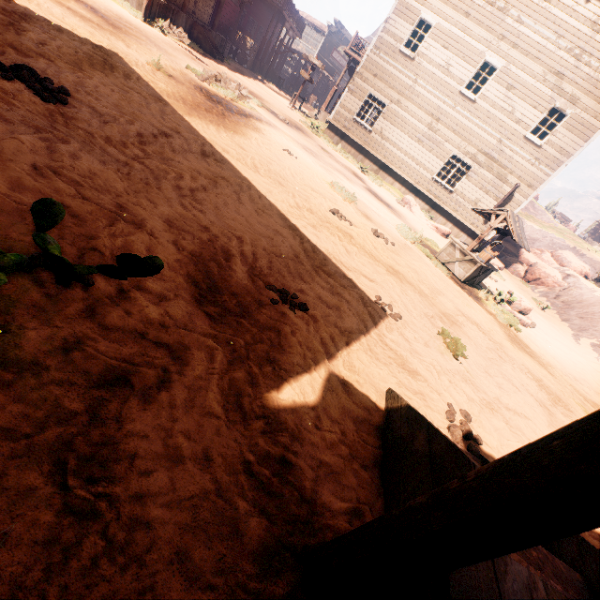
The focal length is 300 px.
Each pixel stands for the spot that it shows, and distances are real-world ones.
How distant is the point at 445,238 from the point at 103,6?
55.1 ft

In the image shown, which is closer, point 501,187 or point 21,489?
point 21,489

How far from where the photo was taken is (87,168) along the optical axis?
2855 millimetres

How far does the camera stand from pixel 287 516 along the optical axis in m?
1.53

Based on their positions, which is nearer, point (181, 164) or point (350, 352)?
point (350, 352)

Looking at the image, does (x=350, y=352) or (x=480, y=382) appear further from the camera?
(x=480, y=382)

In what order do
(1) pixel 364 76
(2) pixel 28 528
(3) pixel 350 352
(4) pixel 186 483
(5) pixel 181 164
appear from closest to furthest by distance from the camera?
(2) pixel 28 528 < (4) pixel 186 483 < (3) pixel 350 352 < (5) pixel 181 164 < (1) pixel 364 76

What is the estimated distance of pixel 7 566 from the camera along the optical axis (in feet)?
3.10

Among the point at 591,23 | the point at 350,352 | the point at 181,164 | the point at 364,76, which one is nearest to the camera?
the point at 350,352

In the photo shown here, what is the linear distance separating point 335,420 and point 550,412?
523 centimetres

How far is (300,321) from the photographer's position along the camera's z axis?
124 inches

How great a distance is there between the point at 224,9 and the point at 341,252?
2788 cm

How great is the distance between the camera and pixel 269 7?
26.1 m

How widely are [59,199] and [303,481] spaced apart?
2638mm

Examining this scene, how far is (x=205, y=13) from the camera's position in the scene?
2066cm

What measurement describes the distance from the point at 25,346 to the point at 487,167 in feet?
65.8

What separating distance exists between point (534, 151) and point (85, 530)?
67.9 feet

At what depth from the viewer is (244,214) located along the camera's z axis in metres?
4.43

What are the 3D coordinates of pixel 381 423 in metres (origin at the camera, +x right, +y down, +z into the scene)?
(0.74, 1.13, 2.74)

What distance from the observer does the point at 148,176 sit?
3.61m

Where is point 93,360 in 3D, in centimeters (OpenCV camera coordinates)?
(-106, 31, 154)

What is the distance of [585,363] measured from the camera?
34.3ft

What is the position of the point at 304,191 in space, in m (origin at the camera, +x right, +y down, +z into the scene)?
(0.10, -2.57, 7.11)
